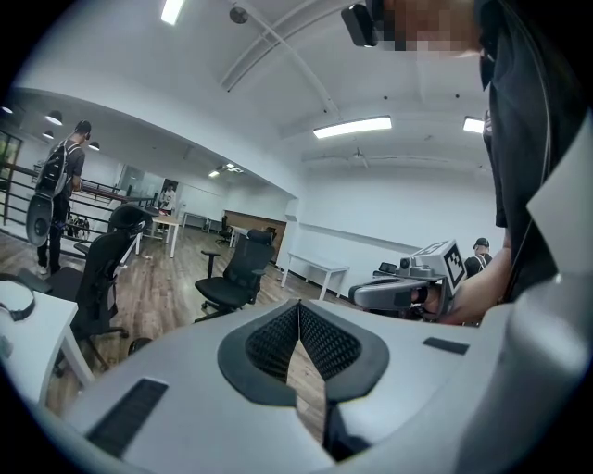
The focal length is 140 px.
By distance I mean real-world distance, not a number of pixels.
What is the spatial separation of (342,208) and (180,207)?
6.276 metres

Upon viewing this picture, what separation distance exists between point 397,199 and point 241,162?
318.0 centimetres

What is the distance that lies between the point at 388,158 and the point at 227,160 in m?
3.147

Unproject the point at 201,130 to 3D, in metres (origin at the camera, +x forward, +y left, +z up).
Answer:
(1.732, 1.594, 1.716)

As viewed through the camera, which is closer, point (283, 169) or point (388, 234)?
point (388, 234)

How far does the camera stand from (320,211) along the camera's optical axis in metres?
3.550

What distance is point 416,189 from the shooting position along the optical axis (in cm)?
221.3

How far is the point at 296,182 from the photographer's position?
3633mm

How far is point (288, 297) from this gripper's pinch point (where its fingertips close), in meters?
2.529

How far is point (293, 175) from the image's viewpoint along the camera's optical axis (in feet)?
11.469

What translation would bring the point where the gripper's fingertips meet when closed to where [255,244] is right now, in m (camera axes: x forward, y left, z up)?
(1.614, 0.544, -0.084)

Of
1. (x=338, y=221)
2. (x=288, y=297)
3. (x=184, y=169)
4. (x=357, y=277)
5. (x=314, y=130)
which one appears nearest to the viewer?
(x=314, y=130)

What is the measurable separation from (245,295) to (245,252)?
0.586m

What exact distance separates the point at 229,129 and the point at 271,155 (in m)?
1.080

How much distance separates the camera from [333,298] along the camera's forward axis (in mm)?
2781

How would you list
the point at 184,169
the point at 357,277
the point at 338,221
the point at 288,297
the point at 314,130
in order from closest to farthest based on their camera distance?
1. the point at 314,130
2. the point at 288,297
3. the point at 357,277
4. the point at 338,221
5. the point at 184,169

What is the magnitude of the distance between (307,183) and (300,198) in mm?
518

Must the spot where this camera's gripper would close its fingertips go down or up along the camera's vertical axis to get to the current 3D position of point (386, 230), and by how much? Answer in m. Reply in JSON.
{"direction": "up", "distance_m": 0.133}

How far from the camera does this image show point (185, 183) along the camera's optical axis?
4695 millimetres

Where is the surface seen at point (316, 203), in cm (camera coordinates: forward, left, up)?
(365.4, -50.2, 82.5)

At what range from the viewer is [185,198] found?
4.809 metres

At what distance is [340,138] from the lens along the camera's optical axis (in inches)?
98.09

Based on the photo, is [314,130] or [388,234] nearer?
[314,130]

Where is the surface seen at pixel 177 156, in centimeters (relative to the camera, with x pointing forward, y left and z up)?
(417.1, 484.7, 312.3)

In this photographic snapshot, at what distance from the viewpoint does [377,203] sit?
2698mm

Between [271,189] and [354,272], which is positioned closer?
[354,272]

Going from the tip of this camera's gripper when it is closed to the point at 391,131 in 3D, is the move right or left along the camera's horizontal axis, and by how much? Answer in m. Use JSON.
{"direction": "right", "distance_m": 1.617}
